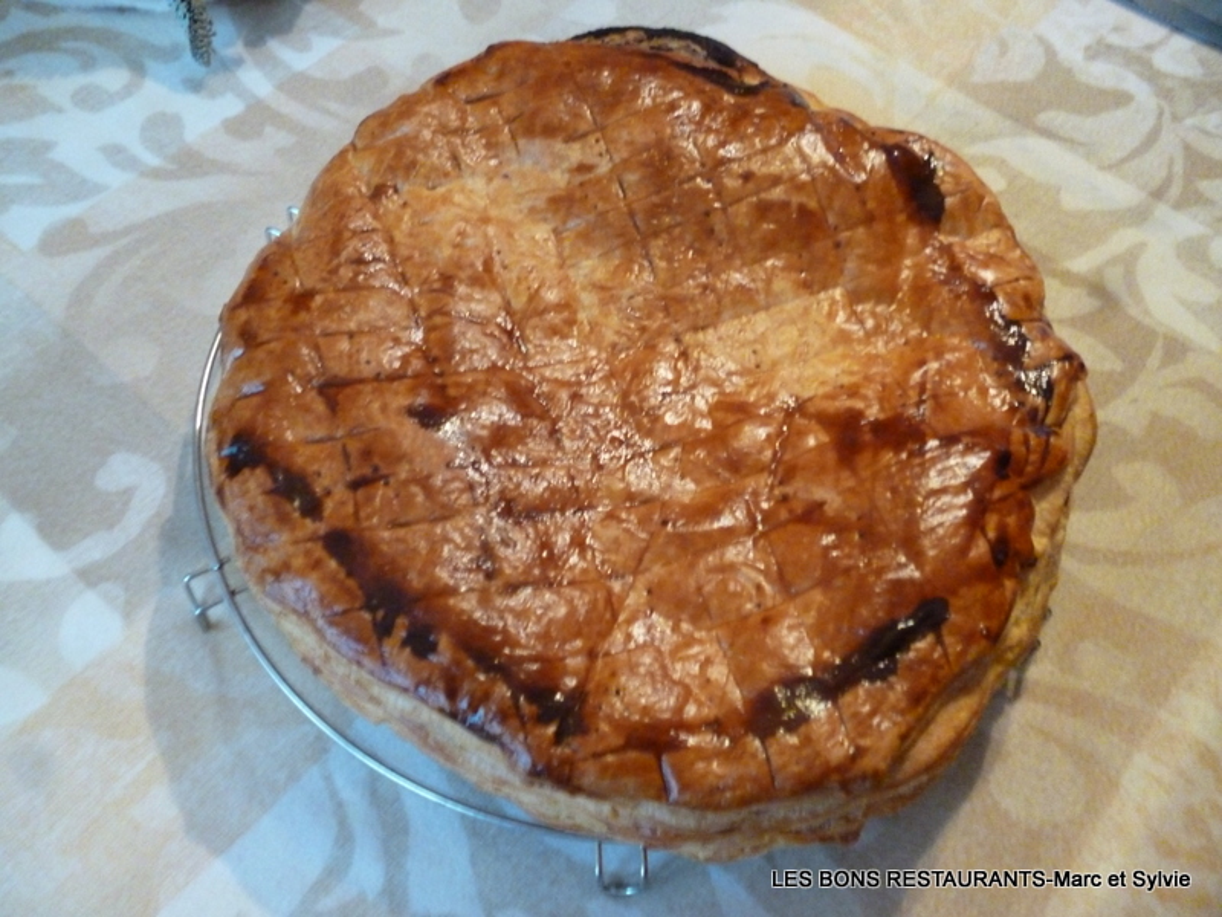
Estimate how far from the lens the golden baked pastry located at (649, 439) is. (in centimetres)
approx. 36.9 centimetres
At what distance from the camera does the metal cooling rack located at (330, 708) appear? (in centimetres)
approx. 40.3 centimetres
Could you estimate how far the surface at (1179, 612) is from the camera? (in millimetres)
approx. 436 millimetres
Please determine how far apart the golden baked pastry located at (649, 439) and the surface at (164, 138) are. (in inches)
approx. 11.4 inches
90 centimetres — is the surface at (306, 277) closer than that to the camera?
yes
